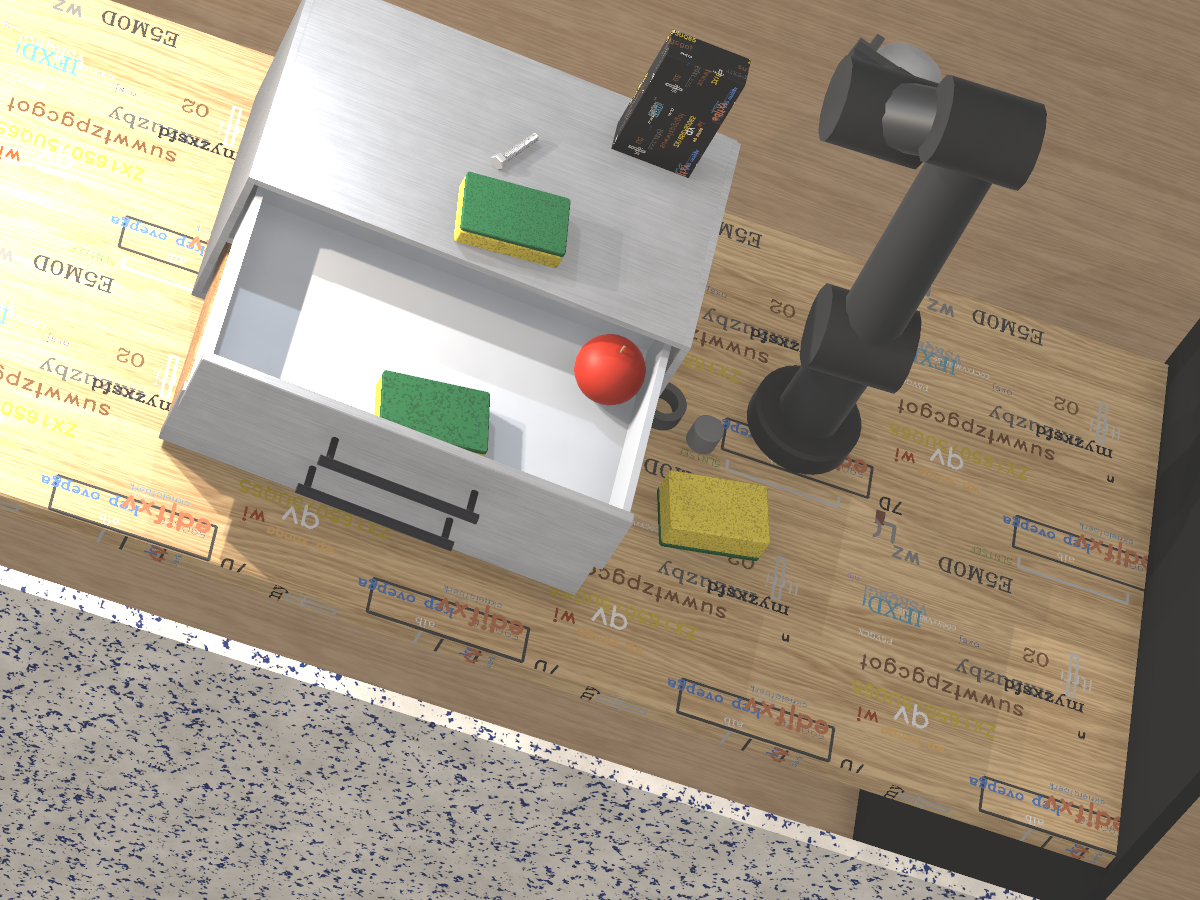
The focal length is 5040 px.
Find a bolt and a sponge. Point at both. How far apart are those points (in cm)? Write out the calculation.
Bolt: pixel (513, 151), depth ~ 517.8 cm
Sponge: pixel (512, 219), depth ~ 511.1 cm
Gap in the image plane ~ 7.3 cm
Depth gap = 517.8 - 511.1 = 6.7 cm
Straight-line distance = sqrt(gap in the image plane**2 + depth gap**2) = sqrt(7.3**2 + 6.7**2) = 9.9 cm
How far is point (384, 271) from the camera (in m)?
5.187
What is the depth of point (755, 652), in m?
5.236
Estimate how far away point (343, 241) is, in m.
5.190
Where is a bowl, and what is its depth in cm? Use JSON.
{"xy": [912, 60], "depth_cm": 535.7}
